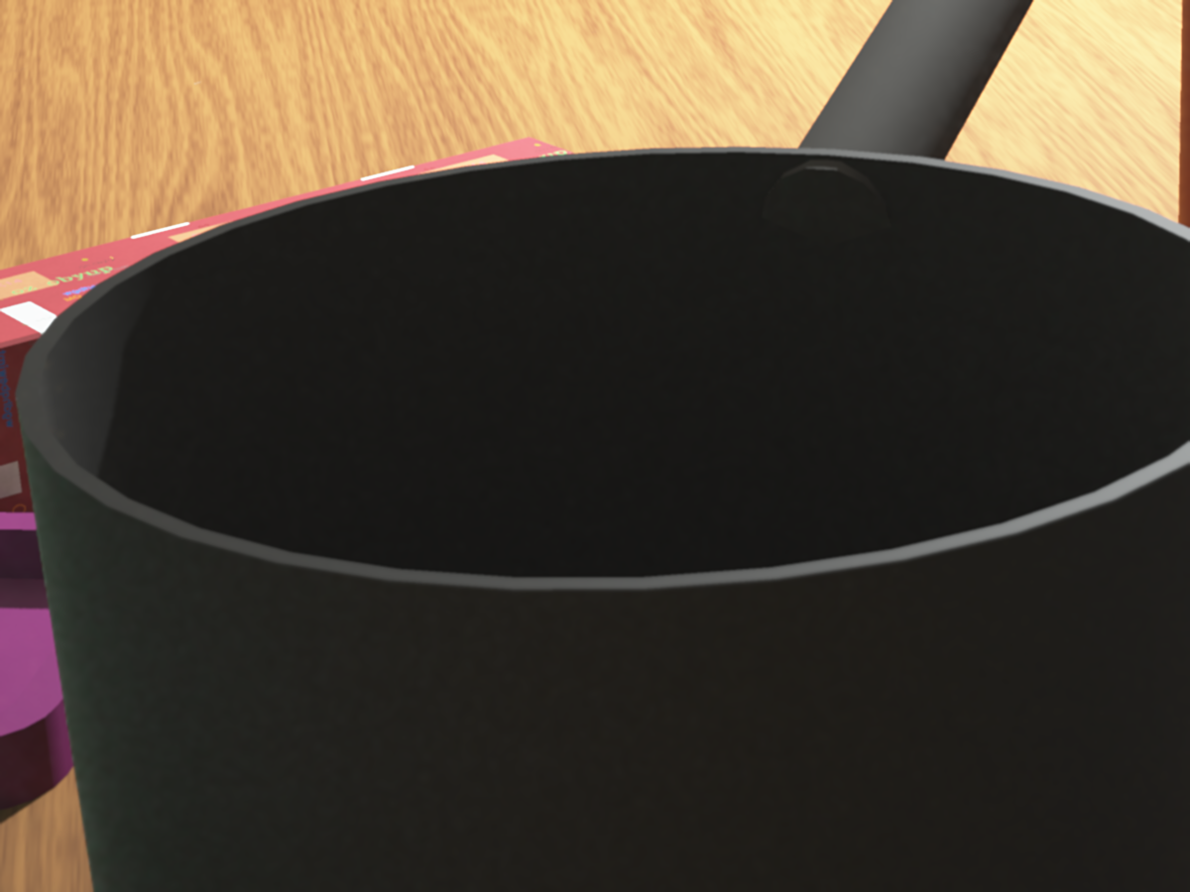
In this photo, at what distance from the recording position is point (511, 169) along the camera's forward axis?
514 mm

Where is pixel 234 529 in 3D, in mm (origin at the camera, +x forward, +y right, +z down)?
(502, -56, 13)

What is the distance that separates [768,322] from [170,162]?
36.8 cm

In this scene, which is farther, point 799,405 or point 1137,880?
point 799,405

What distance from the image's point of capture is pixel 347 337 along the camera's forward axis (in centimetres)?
51.0

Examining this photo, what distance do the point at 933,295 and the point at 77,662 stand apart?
0.524 feet

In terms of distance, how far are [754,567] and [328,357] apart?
8.2 cm

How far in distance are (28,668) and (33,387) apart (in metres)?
0.14

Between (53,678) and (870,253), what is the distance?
0.500 feet

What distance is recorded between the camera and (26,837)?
514 millimetres

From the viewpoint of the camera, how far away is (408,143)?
0.86m

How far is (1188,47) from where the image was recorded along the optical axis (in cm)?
68.4

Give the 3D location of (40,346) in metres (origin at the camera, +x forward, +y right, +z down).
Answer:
(0.446, -0.076, -0.014)

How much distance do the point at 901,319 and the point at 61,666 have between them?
0.15 m

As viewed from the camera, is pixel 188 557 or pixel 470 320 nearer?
pixel 188 557

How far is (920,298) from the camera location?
1.676 feet

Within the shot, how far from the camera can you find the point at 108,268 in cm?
66.1

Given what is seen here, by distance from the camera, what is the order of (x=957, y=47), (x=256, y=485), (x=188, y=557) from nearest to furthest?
(x=188, y=557), (x=256, y=485), (x=957, y=47)

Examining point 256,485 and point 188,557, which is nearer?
point 188,557

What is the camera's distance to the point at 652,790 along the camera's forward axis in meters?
0.37

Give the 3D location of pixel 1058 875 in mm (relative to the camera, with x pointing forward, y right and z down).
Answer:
(393, 56, 52)

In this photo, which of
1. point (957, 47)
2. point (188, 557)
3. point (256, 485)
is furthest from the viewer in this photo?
point (957, 47)

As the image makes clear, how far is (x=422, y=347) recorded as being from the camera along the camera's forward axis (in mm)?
518
